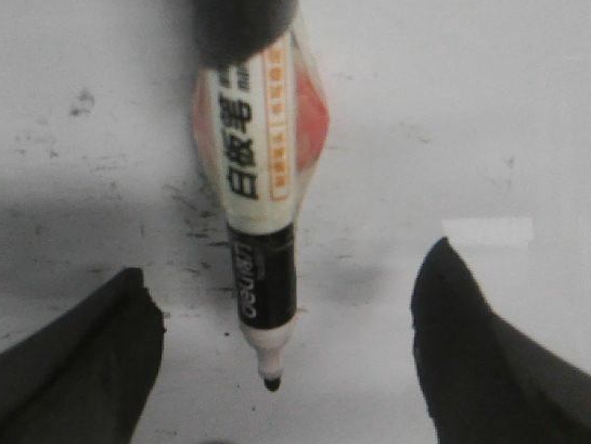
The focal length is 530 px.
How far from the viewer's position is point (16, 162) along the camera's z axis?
12.7 centimetres

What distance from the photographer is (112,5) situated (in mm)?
106

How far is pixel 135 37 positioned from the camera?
0.110 m

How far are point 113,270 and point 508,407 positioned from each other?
107 millimetres

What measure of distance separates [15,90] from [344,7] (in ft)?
0.244

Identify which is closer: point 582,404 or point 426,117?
point 582,404

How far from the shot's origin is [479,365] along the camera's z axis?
0.089 meters

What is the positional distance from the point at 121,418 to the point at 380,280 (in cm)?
7.8

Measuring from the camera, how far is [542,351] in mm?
83

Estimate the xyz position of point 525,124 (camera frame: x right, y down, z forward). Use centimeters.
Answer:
(5.3, -2.3, 12.4)

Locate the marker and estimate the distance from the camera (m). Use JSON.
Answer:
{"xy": [255, 244], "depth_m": 0.110}

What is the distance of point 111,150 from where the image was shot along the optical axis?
12.6 cm

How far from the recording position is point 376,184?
0.133 m

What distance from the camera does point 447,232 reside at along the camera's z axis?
143 mm

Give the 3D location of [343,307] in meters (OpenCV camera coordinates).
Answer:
(0.014, 0.025, 0.159)

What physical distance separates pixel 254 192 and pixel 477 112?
5.7cm

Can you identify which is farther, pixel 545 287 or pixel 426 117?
pixel 545 287
